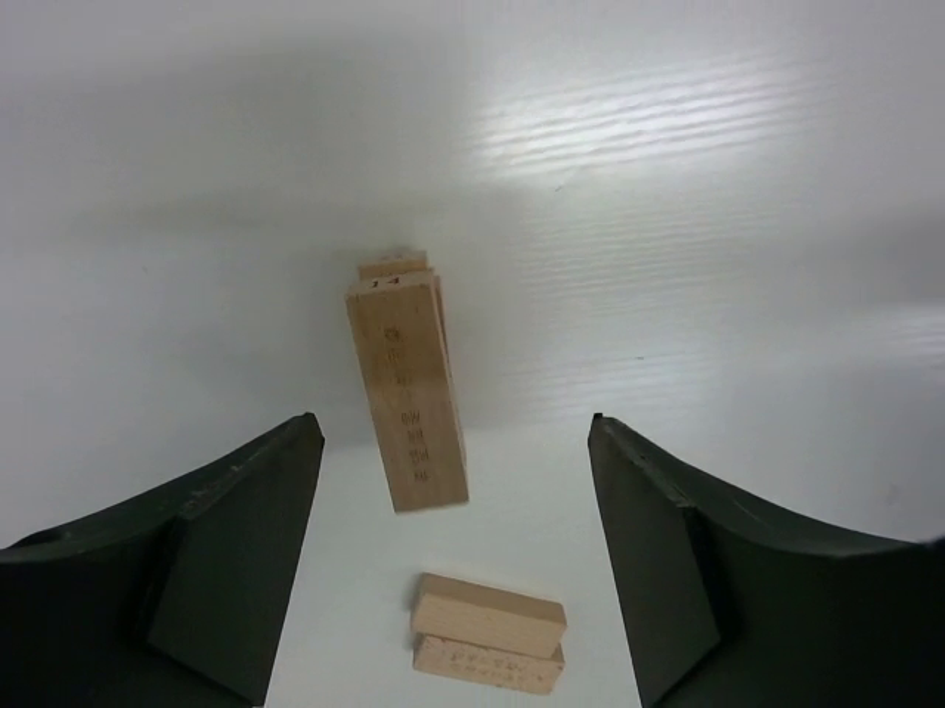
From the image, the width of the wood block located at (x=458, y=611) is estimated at 28 mm.
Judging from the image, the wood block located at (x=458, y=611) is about 76 mm long.
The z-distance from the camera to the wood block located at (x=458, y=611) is 280 mm.
